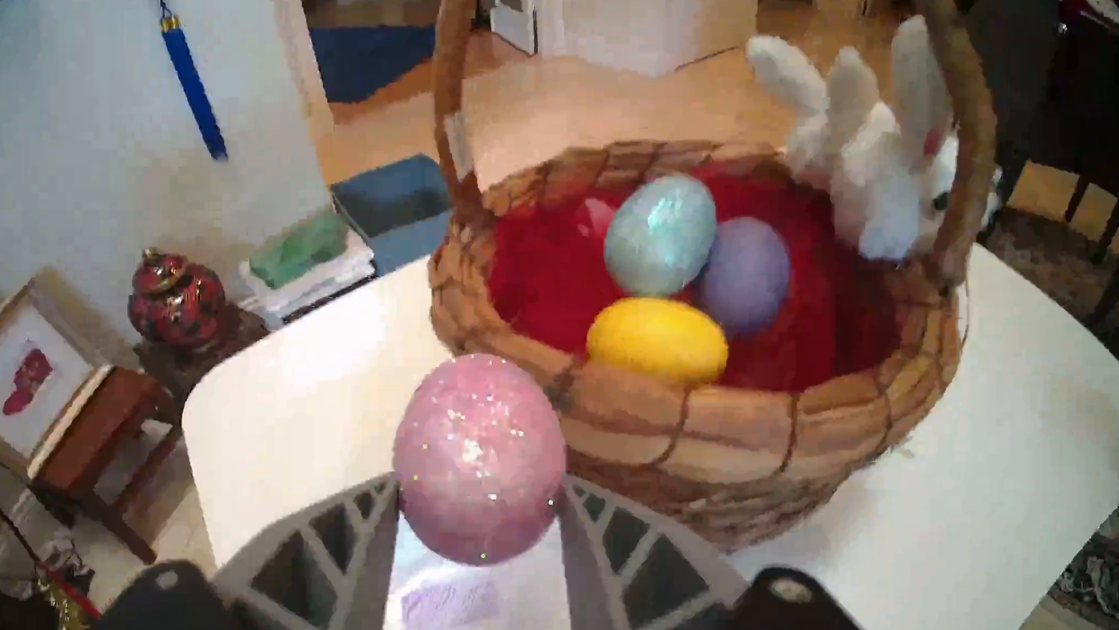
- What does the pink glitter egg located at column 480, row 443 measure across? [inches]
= 1.6
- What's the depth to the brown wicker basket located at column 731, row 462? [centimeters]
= 16.5
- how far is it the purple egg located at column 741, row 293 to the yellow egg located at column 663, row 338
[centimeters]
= 4.2
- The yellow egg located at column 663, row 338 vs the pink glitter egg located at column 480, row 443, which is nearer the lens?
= pink glitter egg
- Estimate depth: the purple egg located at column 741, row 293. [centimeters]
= 20.5
